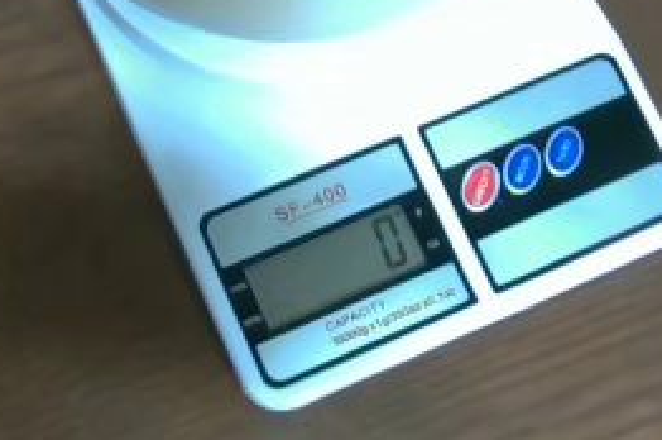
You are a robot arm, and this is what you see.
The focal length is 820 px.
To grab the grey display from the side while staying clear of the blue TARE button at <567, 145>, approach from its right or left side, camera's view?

left

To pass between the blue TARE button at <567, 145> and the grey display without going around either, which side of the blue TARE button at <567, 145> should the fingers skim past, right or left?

left

